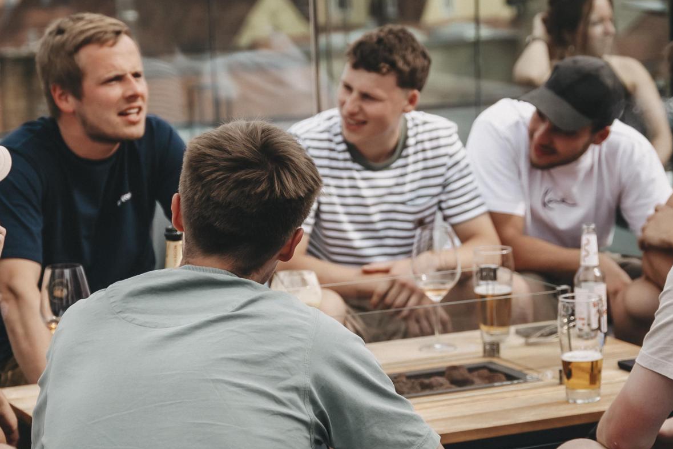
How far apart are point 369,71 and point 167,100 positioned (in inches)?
169

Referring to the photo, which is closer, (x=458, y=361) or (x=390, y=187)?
(x=458, y=361)

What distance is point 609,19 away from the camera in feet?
17.3

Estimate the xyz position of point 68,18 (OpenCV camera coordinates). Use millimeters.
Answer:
(-769, -591, 3223)

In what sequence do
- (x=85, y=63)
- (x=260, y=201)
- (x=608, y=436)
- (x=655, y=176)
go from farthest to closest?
(x=655, y=176) > (x=85, y=63) > (x=608, y=436) > (x=260, y=201)

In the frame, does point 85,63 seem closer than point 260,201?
No

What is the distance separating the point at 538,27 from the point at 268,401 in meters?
4.26

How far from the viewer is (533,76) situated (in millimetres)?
5191

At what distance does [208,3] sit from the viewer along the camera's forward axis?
7034mm

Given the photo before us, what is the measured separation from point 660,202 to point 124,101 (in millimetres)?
1757

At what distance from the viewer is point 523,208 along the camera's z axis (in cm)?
365

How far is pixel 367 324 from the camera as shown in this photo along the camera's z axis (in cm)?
245

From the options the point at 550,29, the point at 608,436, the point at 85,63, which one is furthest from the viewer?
the point at 550,29

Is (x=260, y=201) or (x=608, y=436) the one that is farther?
(x=608, y=436)

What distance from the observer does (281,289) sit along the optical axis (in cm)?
241

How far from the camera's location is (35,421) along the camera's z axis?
1.64 metres

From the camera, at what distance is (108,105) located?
3.14m

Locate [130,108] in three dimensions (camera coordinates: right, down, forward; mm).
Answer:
(-578, -326, 3164)

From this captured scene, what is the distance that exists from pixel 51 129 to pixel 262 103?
502 centimetres

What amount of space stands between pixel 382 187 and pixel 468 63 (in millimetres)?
2239

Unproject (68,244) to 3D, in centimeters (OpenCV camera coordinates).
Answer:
(-75, 5, 316)

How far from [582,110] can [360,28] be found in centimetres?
309

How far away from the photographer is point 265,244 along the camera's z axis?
5.37ft
